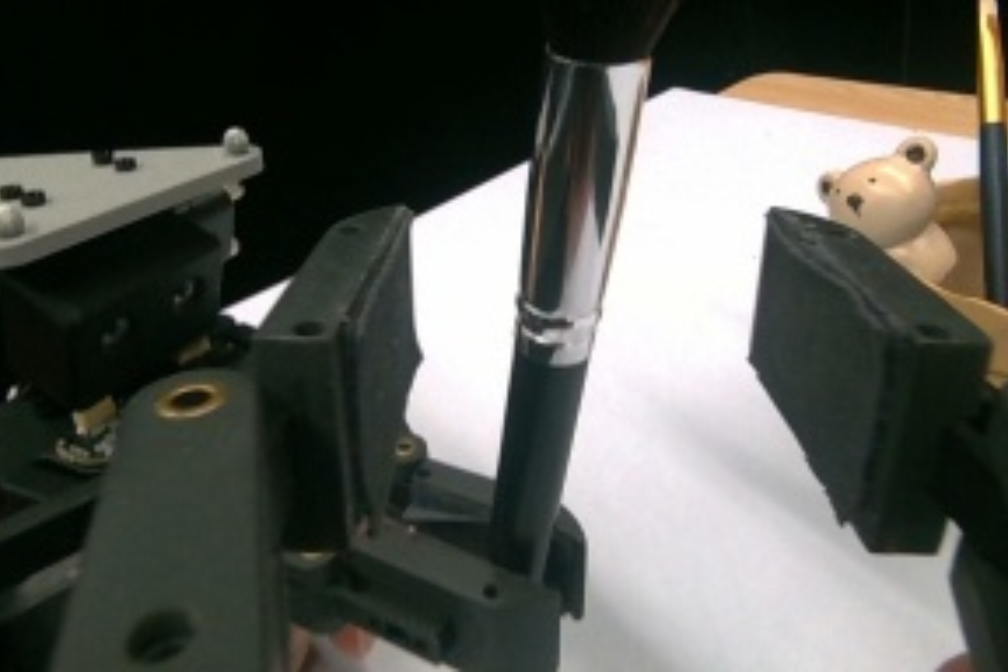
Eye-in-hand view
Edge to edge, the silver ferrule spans 1.2 centimeters.
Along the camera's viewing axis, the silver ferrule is 9.4 centimeters out.
